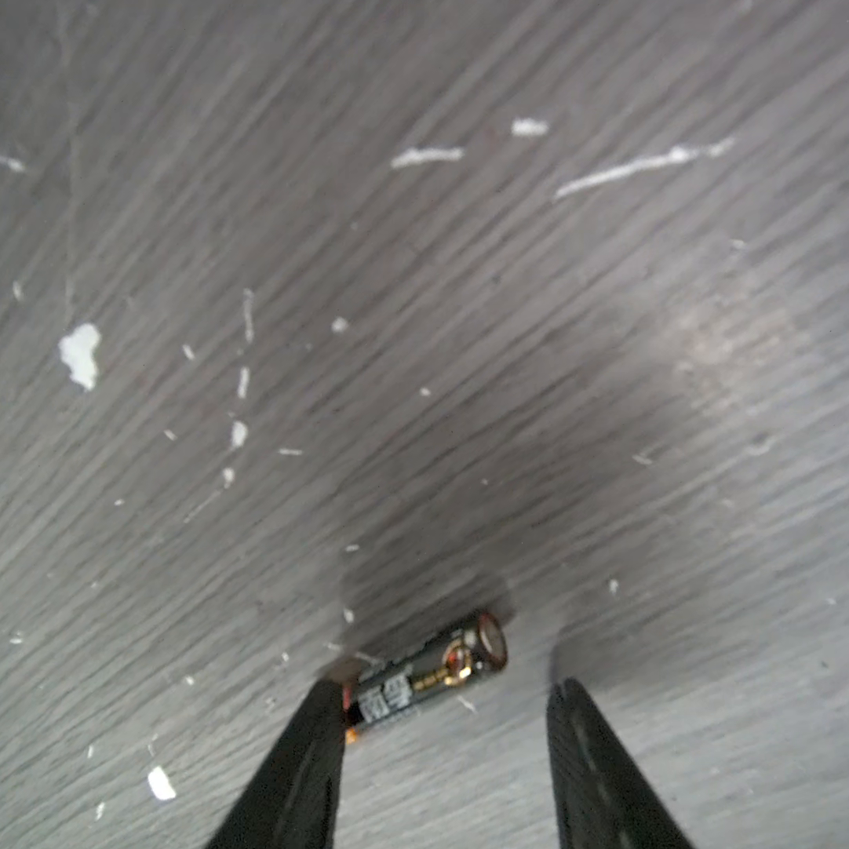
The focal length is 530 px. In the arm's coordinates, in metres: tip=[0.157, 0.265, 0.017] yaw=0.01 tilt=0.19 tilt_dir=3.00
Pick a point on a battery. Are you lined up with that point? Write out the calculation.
Battery: at (431, 672)
Spot straight below the gripper: (446, 690)
Gap right in the picture ≈ -0.003 m
Gap up in the picture ≈ 0.003 m
Picture right, in the arm's axes = (cos(yaw), sin(yaw)) = (cos(0.01), sin(0.01)) = (1.000, 0.010)
Picture up, in the arm's axes = (-sin(yaw), cos(yaw)) = (-0.010, 1.000)
Move = gap right * picture right + gap up * picture up = -0.003 * (1.000, 0.010) + 0.003 * (-0.010, 1.000) = (-0.003, 0.003) m
Target = tip + move = (0.157, 0.265) + (-0.003, 0.003) = (0.154, 0.268) m
Length of the move = sqrt((-0.003)^2 + 0.003^2) = 0.004 m
Lined up (within 0.02 m)? 0.004 < 0.02, so yes
